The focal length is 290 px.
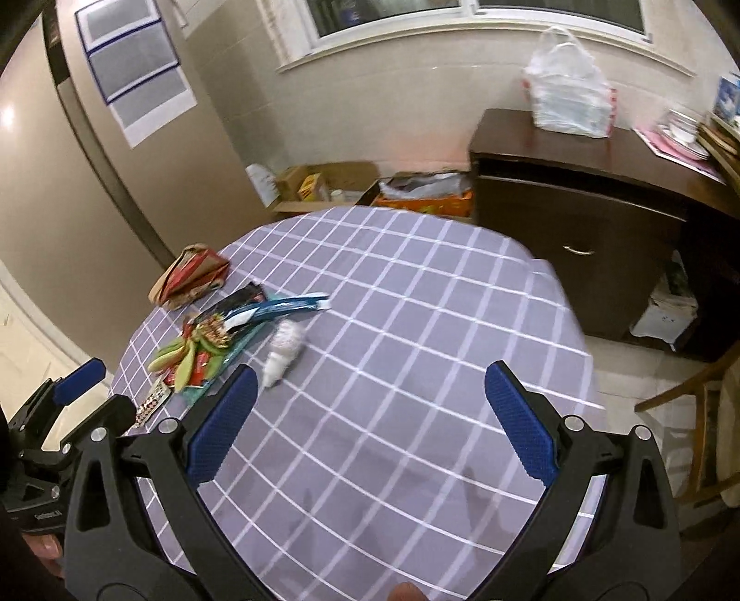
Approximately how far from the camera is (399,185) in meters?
1.013

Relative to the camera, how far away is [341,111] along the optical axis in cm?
103.7

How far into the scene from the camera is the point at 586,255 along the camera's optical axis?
570 millimetres

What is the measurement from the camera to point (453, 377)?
0.632ft

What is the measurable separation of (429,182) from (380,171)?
0.360 m

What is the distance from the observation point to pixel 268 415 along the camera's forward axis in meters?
0.205

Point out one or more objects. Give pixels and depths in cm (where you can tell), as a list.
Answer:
- white plastic bag (566, 83): 43.8 cm
- wooden chair (701, 439)
- dark wooden cabinet (578, 203): 48.5 cm
- small white bottle (282, 348): 22.3 cm
- purple checked cloth (393, 333): 23.1 cm

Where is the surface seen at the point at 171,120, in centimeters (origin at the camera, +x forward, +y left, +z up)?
(64.1, 65.5, 53.7)

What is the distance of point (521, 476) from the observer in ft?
0.431

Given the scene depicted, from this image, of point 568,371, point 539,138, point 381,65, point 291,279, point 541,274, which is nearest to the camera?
point 568,371

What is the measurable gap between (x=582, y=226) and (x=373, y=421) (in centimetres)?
63.5

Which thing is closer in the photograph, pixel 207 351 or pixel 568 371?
pixel 568 371

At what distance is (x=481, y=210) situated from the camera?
0.645m

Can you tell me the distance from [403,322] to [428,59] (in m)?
0.946

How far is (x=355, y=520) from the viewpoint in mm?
138

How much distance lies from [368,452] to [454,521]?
7.7 cm

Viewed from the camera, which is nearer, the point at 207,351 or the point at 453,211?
the point at 207,351

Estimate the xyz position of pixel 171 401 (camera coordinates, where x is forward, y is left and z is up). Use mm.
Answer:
(232, 216, -126)
